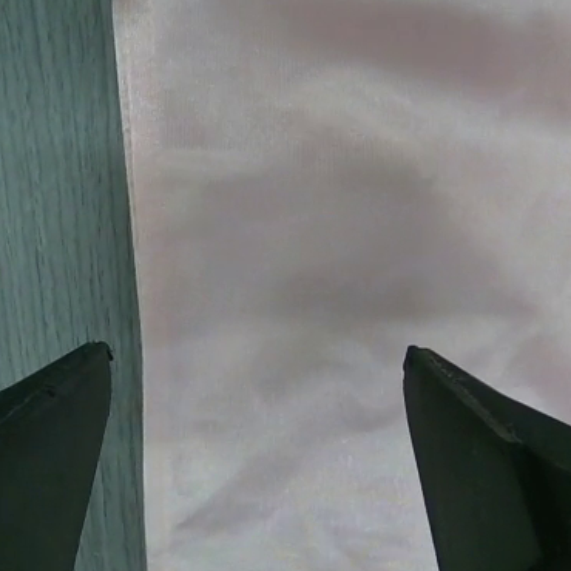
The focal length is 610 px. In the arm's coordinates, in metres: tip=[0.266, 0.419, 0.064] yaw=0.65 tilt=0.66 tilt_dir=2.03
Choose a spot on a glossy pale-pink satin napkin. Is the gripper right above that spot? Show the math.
Glossy pale-pink satin napkin: at (468, 142)
Going straight down, the gripper lands at: (236, 313)
Offset right in the picture ≈ 0.071 m
Offset up in the picture ≈ 0.054 m
Picture right, in the arm's axes = (cos(yaw), sin(yaw)) = (cos(0.65), sin(0.65)) = (0.796, 0.605)
Picture up, in the arm's axes = (-sin(yaw), cos(yaw)) = (-0.605, 0.796)
Move = offset right · picture right + offset up · picture up = 0.071 · (0.796, 0.605) + 0.054 · (-0.605, 0.796) = (0.024, 0.086) m
Target = tip + move = (0.266, 0.419) + (0.024, 0.086) = (0.290, 0.505) m
Distance to move = √(0.024² + 0.086²) = 0.089 m
Lined up (within 0.02 m)? 0.089 ≥ 0.02, so no
